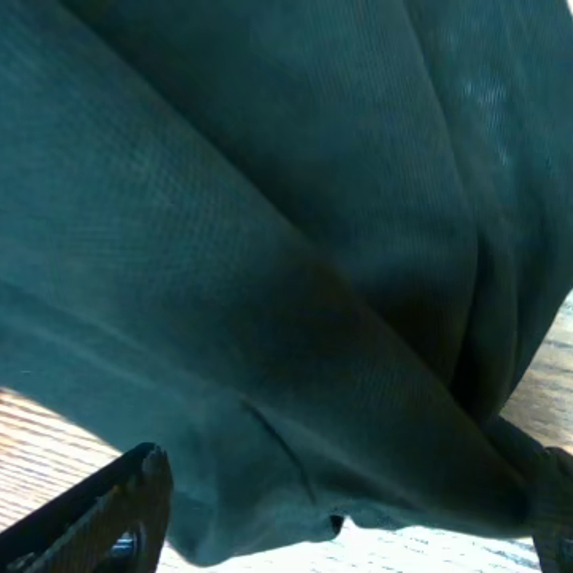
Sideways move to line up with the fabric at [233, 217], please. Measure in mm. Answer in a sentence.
The left-right offset of the fabric at [233, 217] with respect to the end effector is 20 mm left.
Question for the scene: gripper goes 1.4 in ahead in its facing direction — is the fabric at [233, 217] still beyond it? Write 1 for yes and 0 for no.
0
